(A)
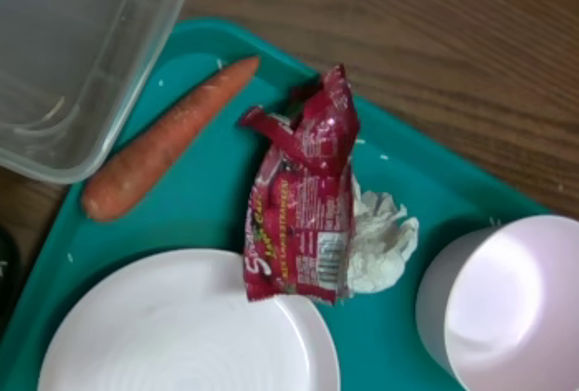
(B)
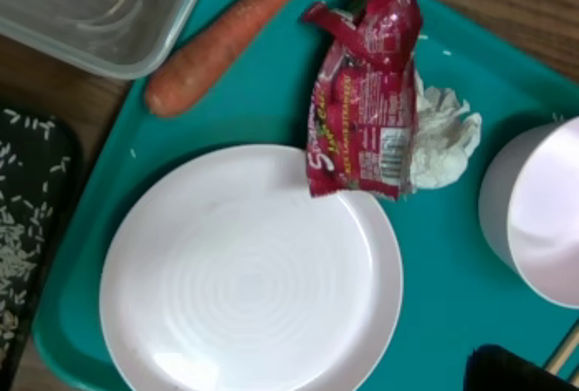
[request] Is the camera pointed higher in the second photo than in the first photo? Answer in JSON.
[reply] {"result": "no"}
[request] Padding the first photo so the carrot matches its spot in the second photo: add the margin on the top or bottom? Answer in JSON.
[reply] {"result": "bottom"}
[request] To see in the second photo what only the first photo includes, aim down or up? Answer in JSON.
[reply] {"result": "up"}
